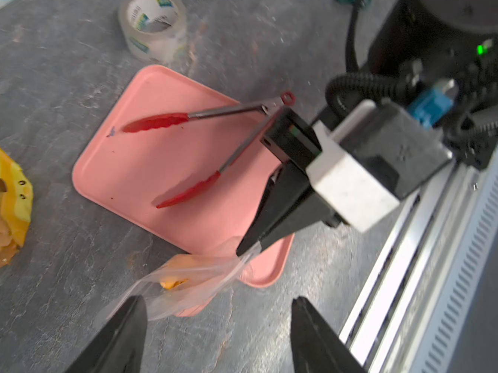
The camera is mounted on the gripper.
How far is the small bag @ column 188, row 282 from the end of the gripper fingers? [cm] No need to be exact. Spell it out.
Eleven centimetres.
